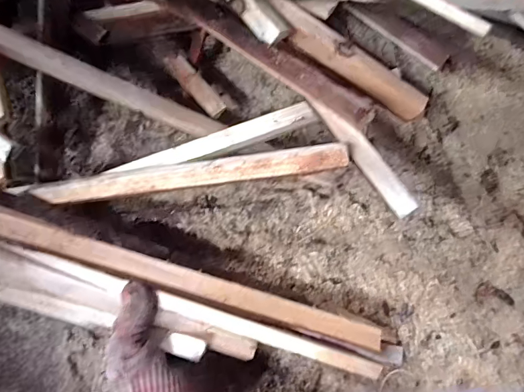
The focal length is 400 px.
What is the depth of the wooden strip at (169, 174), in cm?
35.0
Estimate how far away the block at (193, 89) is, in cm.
38.8
